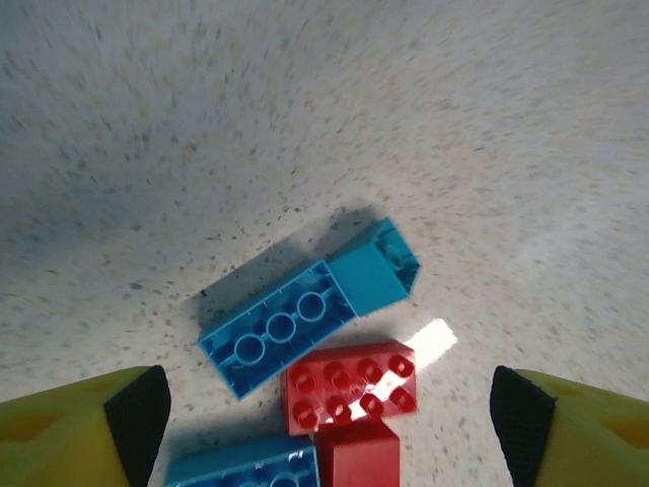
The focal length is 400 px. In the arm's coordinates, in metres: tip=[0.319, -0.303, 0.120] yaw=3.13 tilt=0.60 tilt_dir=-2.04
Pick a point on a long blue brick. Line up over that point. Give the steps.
Long blue brick: pixel (280, 330)
Where the gripper would land: (275, 332)
Gap right in the picture ≈ 0.003 m
Gap up in the picture ≈ 0.001 m
Picture right, in the arm's axes = (cos(yaw), sin(yaw)) = (cos(3.13), sin(3.13)) = (-1.000, 0.012)
Picture up, in the arm's axes = (-sin(yaw), cos(yaw)) = (-0.012, -1.000)
Move = gap right × picture right + gap up × picture up = 0.003 × (-1.000, 0.012) + 0.001 × (-0.012, -1.000) = (-0.003, -0.001) m
New position = tip + move = (0.319, -0.303) + (-0.003, -0.001) = (0.316, -0.304) m
Distance to move = √((-0.003)² + (-0.001)²) = 0.003 m
Lined up already (within 0.02 m)? 0.003 < 0.02, so yes
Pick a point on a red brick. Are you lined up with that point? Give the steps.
Red brick: pixel (351, 386)
Where the gripper would land: (275, 332)
Gap right in the picture ≈ 0.036 m
Gap up in the picture ≈ -0.027 m
Picture right, in the arm's axes = (cos(yaw), sin(yaw)) = (cos(3.13), sin(3.13)) = (-1.000, 0.012)
Picture up, in the arm's axes = (-sin(yaw), cos(yaw)) = (-0.012, -1.000)
Move = gap right × picture right + gap up × picture up = 0.036 × (-1.000, 0.012) + (-0.027) × (-0.012, -1.000) = (-0.036, 0.027) m
New position = tip + move = (0.319, -0.303) + (-0.036, 0.027) = (0.283, -0.276) m
Distance to move = √((-0.036)² + 0.027²) = 0.045 m
Lined up (within 0.02 m)? 0.045 ≥ 0.02, so no
